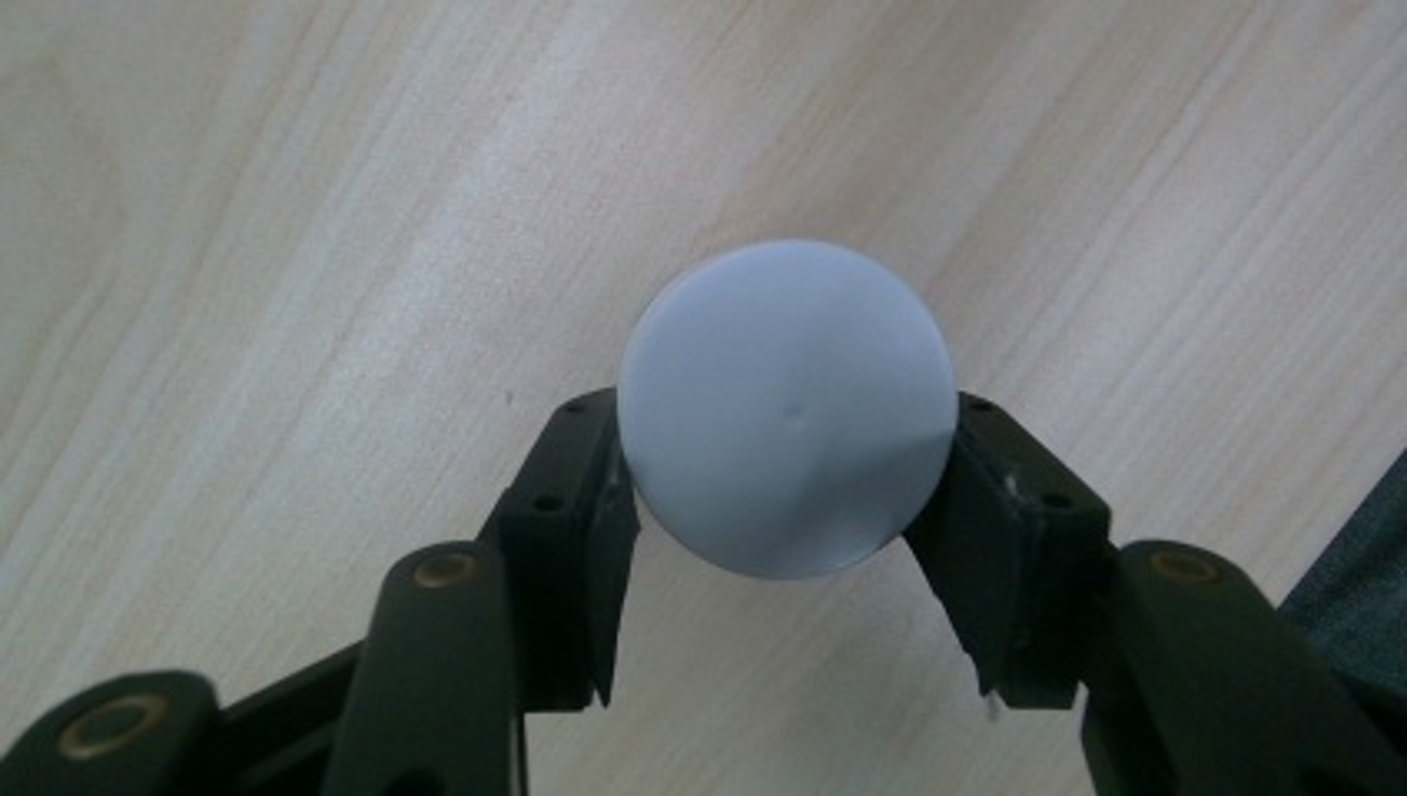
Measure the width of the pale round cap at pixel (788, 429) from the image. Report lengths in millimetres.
Roughly 41 mm.

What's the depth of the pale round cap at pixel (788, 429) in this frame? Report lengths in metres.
Roughly 0.08 m.

